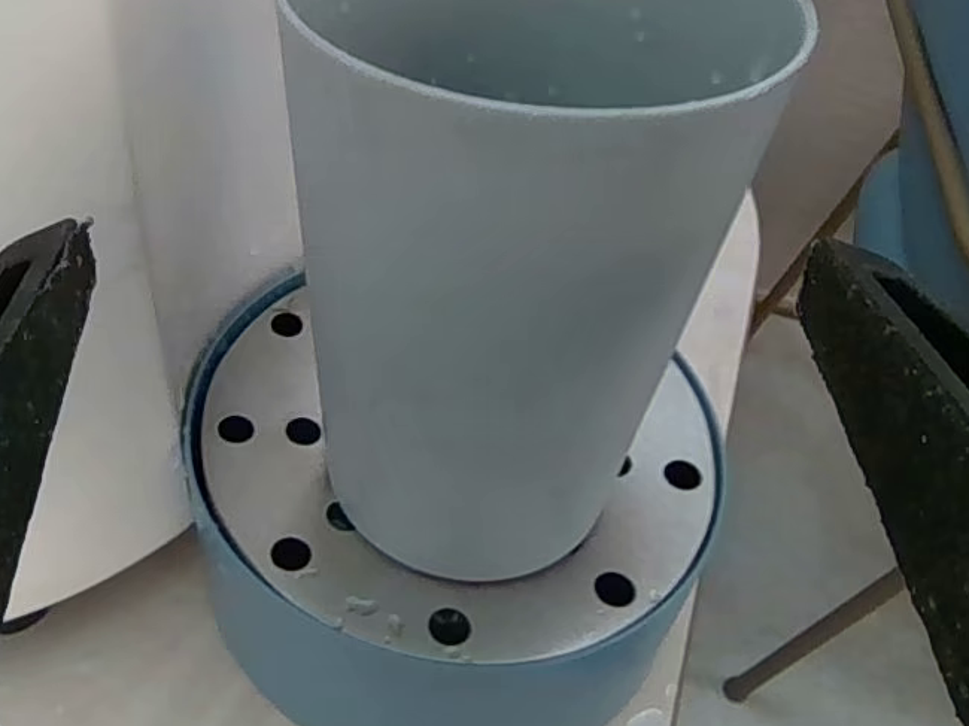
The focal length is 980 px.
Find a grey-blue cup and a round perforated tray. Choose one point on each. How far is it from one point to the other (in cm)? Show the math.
Grey-blue cup: at (546, 39), depth ≈ 17.7 cm
Round perforated tray: at (532, 617), depth ≈ 18.5 cm
Difference across the image ≈ 10.8 cm
Depth difference = 18.5 − 17.7 = 0.8 cm
Total distance = √(difference across the image² + depth difference²) = √(10.8² + 0.8²) = 10.8 cm
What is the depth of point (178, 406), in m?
0.22
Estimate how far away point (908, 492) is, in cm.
9.6
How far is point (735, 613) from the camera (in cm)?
101.2
